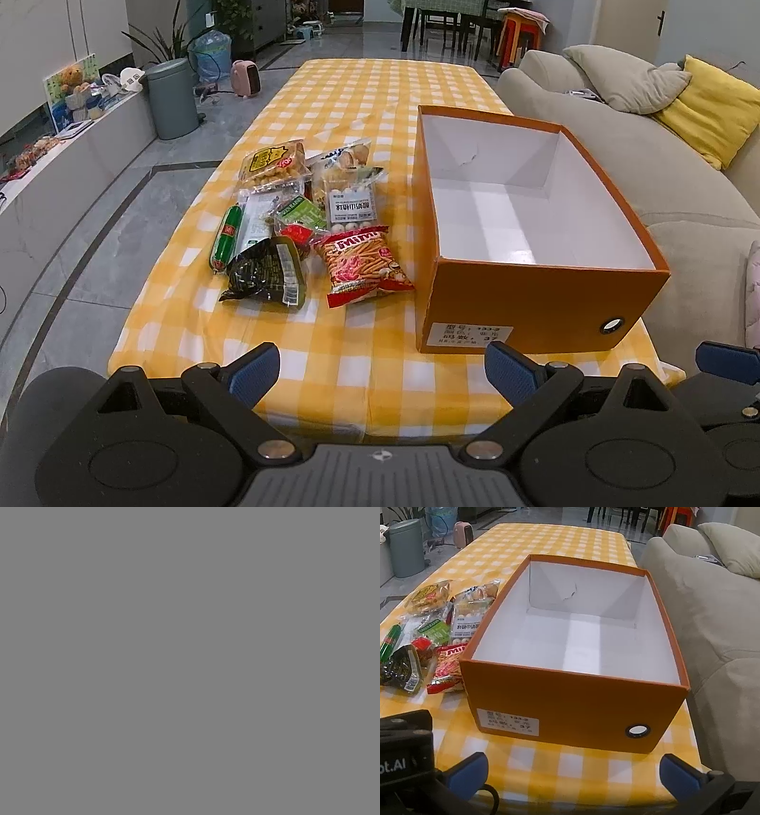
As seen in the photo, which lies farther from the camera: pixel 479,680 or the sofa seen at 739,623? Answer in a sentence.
The sofa seen at 739,623 sits farther back.
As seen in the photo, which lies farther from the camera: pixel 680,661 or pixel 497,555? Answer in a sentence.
Pixel 497,555 sits farther back.
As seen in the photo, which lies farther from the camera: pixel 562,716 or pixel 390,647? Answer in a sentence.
Pixel 390,647 sits farther back.
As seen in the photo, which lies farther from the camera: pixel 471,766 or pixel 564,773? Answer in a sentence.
Pixel 564,773 sits farther back.
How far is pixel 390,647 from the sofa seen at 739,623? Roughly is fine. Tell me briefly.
~799 mm
